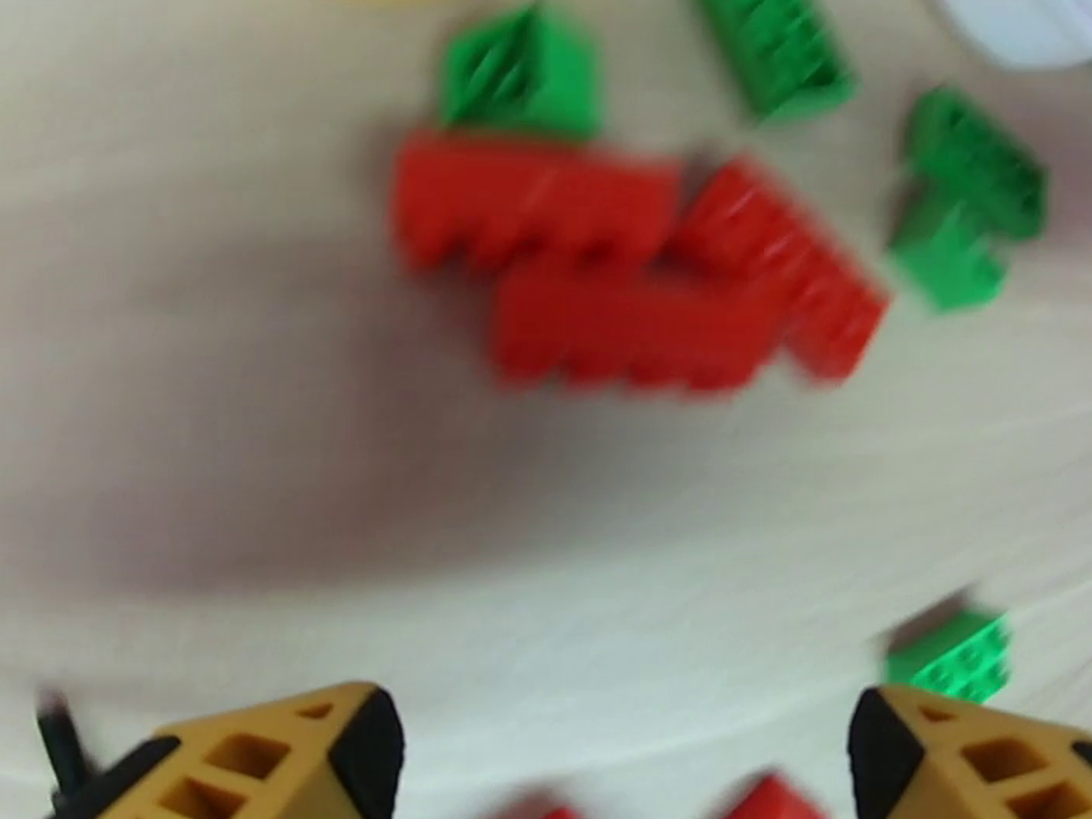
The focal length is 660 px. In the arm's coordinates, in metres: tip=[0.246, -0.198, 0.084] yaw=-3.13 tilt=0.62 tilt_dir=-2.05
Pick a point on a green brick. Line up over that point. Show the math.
Green brick: at (777, 41)
Going straight down, the gripper lands at: (531, 605)
Error right in the picture: about 0.067 m
Error up in the picture: about 0.163 m
Picture right, in the arm's axes = (cos(yaw), sin(yaw)) = (cos(-3.13), sin(-3.13)) = (-1.000, -0.012)
Picture up, in the arm's axes = (-sin(yaw), cos(yaw)) = (0.012, -1.000)
Move = error right * picture right + error up * picture up = 0.067 * (-1.000, -0.012) + 0.163 * (0.012, -1.000) = (-0.065, -0.164) m
Goal = tip + move = (0.246, -0.198) + (-0.065, -0.164) = (0.181, -0.362) m
Distance to move = sqrt((-0.065)^2 + (-0.164)^2) = 0.176 m
Lined up before the move (within 0.02 m)? 0.176 >= 0.02, so no
